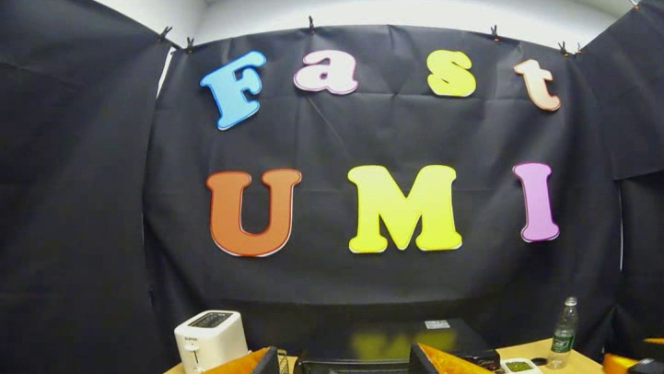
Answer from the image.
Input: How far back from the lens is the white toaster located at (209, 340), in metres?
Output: 0.490 metres
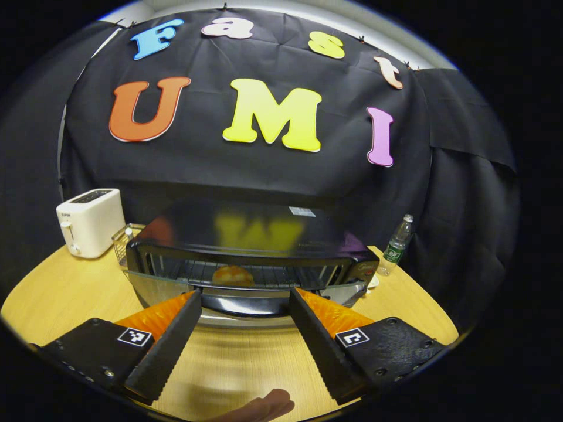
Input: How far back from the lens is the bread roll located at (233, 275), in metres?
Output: 0.260 metres
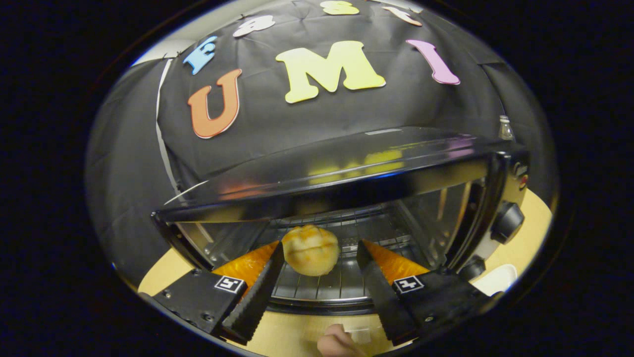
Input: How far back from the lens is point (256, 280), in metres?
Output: 0.078 metres
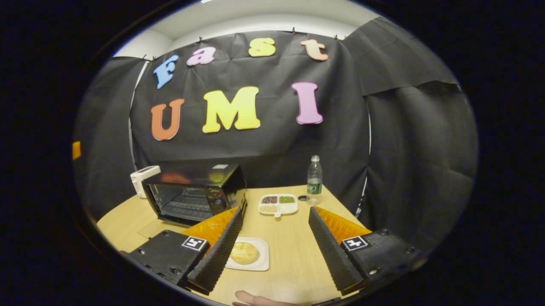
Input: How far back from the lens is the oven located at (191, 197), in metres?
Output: 0.494 metres
